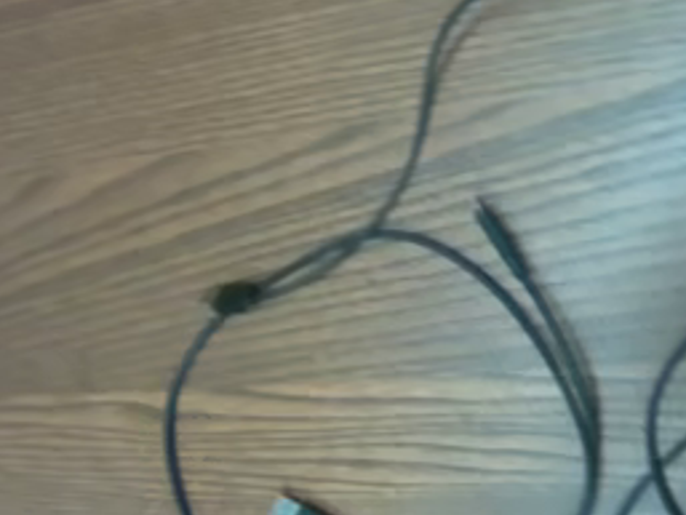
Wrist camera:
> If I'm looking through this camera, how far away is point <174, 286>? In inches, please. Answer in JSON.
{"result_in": 18.0}
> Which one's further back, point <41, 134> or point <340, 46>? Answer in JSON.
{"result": "point <41, 134>"}
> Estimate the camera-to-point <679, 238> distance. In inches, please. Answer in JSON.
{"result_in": 13.6}
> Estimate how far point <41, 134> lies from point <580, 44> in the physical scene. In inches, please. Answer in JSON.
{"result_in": 11.4}
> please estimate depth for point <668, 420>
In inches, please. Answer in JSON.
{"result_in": 13.9}
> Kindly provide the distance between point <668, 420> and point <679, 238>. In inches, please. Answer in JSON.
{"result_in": 3.1}
